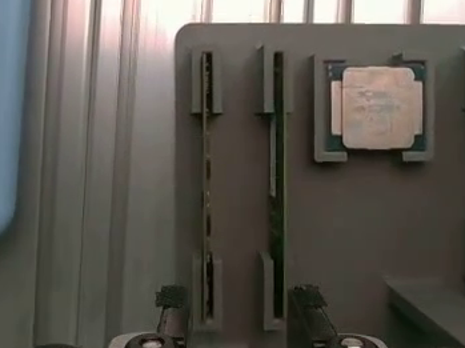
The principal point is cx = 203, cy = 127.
- What is the position of the square silver processor expressed in the camera frame? Axes: x right, y down, z forward. Answer in cm.
= 8.9, -1.1, 27.4
